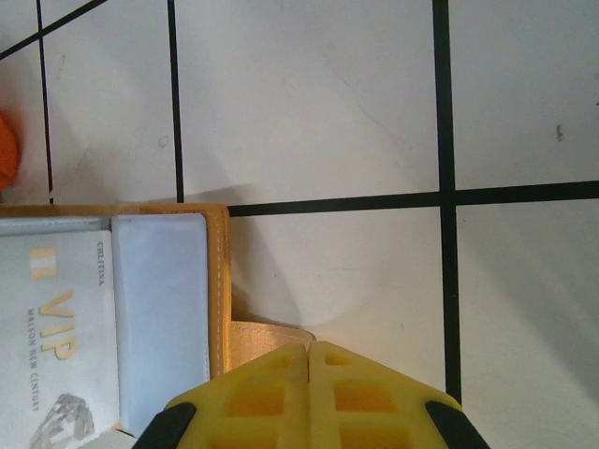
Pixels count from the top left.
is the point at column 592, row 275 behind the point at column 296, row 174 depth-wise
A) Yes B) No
B
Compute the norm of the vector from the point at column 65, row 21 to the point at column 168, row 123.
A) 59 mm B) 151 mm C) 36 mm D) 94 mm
D
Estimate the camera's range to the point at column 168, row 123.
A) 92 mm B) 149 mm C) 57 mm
B
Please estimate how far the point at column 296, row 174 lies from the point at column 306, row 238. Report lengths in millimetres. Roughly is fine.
21 mm.
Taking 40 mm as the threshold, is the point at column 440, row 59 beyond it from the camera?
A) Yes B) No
A
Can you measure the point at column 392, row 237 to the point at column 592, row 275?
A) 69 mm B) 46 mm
B
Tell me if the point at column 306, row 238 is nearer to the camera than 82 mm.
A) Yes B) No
B
